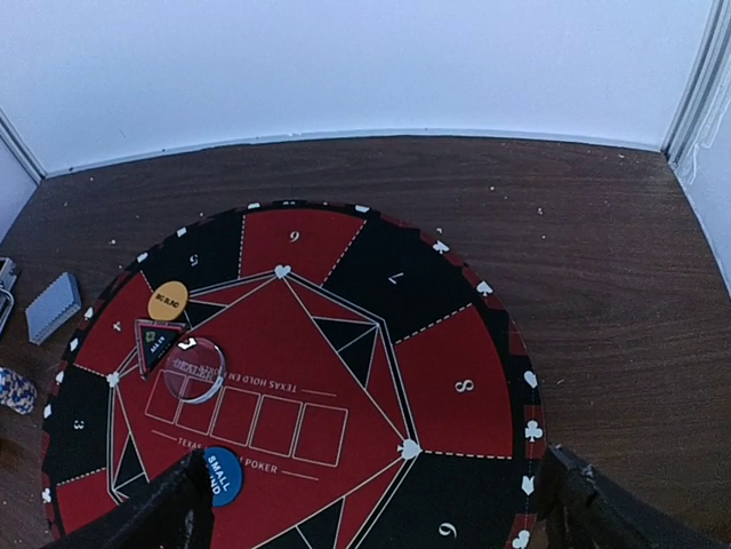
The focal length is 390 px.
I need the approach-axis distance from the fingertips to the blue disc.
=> 11.7 centimeters
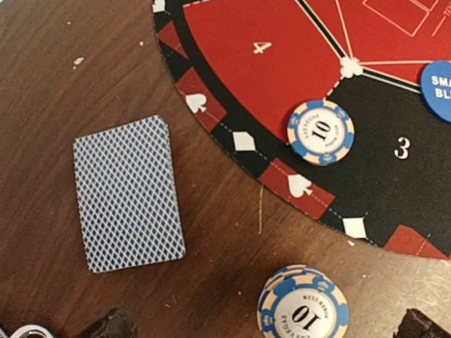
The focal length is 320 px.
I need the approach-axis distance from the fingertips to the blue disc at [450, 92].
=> 13.8 centimeters
